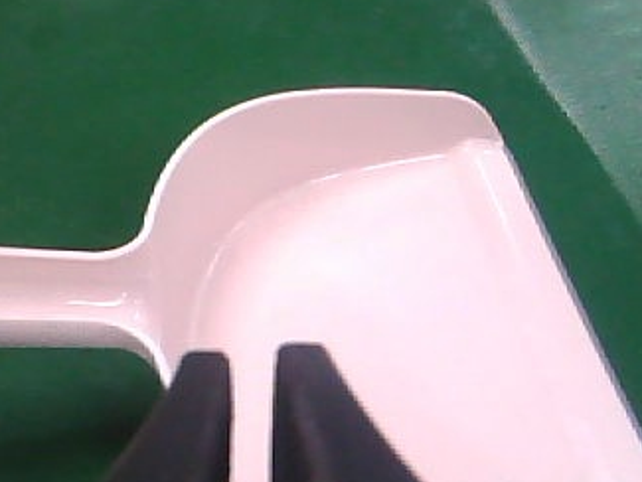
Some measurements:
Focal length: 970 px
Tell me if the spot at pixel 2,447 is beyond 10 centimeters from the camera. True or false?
True.
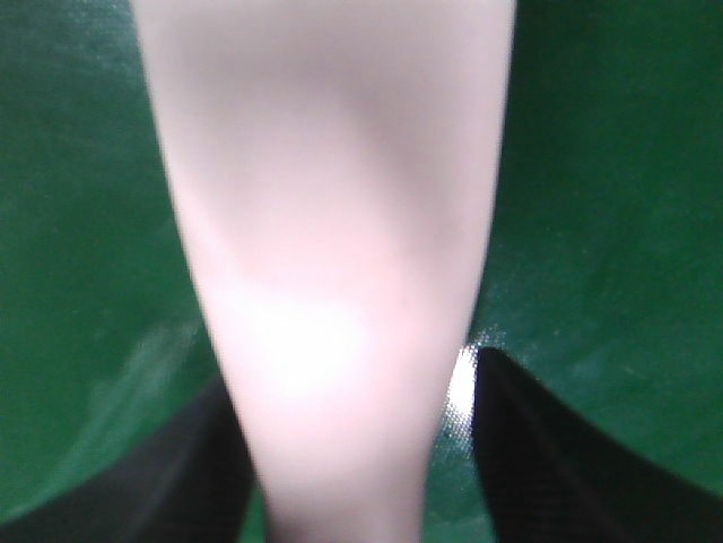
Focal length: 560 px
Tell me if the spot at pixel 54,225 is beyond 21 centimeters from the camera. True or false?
False.
